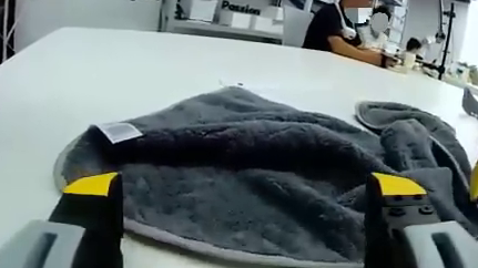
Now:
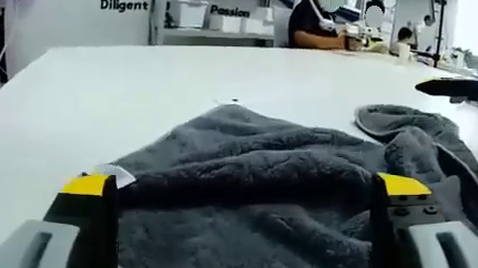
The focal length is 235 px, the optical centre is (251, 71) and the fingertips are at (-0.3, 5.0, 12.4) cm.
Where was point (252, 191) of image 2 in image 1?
[252, 155]
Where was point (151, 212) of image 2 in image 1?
[153, 167]
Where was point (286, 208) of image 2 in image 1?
[283, 175]
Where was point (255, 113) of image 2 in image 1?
[258, 97]
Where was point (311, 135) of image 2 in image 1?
[311, 118]
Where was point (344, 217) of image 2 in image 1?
[339, 191]
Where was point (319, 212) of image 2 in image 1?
[315, 181]
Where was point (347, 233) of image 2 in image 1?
[341, 203]
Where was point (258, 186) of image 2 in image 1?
[259, 151]
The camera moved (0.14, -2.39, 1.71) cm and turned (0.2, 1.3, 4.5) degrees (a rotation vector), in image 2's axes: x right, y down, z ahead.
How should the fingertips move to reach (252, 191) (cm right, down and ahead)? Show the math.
Match in image 1: (252, 155)
Lens distortion: too large to triangulate
Estimated depth ~ 16.2 cm
Right of the camera ~ 0.0 cm
Down from the camera ~ 9.2 cm
From the fingertips = (right, down, depth) - fingertips = (0.0, 9.2, 16.2) - (-0.3, 5.0, 12.4) = (0.3, 4.2, 3.8) cm
Would closing now pinch that exact spot? no
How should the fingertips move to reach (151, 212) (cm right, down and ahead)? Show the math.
Match in image 1: (153, 167)
Lens distortion: too large to triangulate
Estimated depth ~ 13.7 cm
Right of the camera ~ -7.3 cm
Down from the camera ~ 10.3 cm
From the fingertips = (right, down, depth) - fingertips = (-7.3, 10.3, 13.7) - (-0.3, 5.0, 12.4) = (-7.0, 5.3, 1.3) cm
Would closing now pinch that exact spot? no
